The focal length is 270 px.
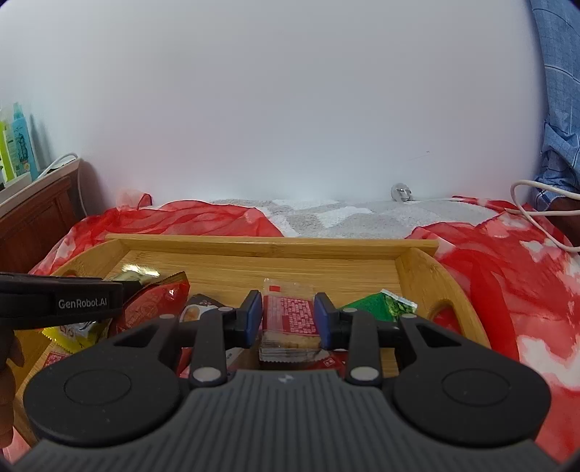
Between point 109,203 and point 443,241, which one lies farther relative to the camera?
point 109,203

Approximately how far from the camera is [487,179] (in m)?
0.392

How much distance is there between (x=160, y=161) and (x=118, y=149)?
0.348ft

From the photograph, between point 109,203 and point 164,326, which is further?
point 109,203

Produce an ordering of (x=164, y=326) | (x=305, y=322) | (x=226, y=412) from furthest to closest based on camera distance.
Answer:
(x=305, y=322) → (x=164, y=326) → (x=226, y=412)

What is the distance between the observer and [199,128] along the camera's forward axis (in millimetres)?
419

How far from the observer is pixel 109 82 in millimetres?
376

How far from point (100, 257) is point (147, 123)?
11.27 inches

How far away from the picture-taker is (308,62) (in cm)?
34.7

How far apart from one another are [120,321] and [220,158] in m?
0.355

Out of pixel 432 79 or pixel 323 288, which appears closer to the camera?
pixel 323 288

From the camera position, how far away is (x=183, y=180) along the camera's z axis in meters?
0.471

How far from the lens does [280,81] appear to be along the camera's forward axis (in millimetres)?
367

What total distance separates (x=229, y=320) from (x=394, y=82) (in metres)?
0.404

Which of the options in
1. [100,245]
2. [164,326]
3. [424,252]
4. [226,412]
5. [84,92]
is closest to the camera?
[226,412]

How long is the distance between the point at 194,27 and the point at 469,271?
1.625 ft

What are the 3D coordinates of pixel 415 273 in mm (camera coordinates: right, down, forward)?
(101, 33, 194)

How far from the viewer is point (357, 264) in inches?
9.04

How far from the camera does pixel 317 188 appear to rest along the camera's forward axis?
1.477 feet

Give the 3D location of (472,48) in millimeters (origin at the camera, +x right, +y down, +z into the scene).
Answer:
(298, -296, 282)

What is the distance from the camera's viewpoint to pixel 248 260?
0.817 ft

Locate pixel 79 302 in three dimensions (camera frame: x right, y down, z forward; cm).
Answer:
(-10.2, 3.4, 10.0)

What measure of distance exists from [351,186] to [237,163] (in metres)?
0.196
